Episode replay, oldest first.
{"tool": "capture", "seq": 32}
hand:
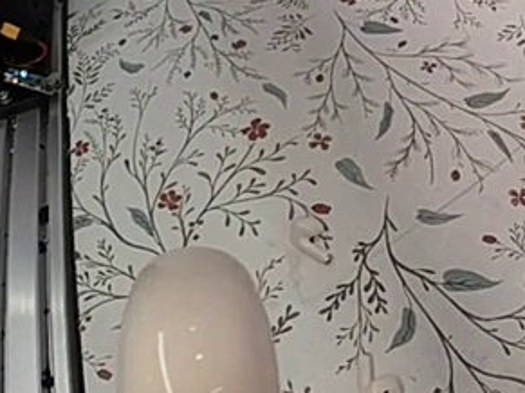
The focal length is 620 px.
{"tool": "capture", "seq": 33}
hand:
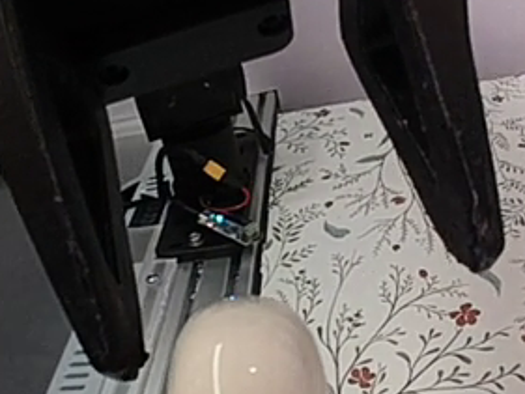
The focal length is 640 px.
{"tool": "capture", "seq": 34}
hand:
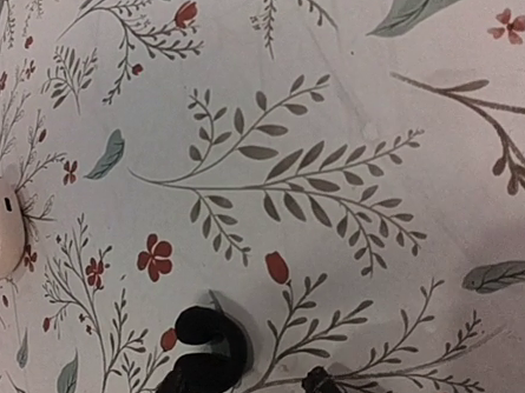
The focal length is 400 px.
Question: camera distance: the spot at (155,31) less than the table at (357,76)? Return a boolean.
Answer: false

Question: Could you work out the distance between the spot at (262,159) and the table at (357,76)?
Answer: 3.7 cm

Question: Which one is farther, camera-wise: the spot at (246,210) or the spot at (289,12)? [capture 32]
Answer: the spot at (289,12)

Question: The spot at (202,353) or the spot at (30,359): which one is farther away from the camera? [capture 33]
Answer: the spot at (30,359)

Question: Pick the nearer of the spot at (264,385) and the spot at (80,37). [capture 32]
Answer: the spot at (264,385)

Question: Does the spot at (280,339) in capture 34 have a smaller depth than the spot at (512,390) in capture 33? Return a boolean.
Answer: true

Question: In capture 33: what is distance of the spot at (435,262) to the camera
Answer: 42.6 cm

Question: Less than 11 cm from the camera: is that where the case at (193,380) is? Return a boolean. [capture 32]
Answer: true

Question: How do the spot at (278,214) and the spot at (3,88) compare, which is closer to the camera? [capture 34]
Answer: the spot at (278,214)

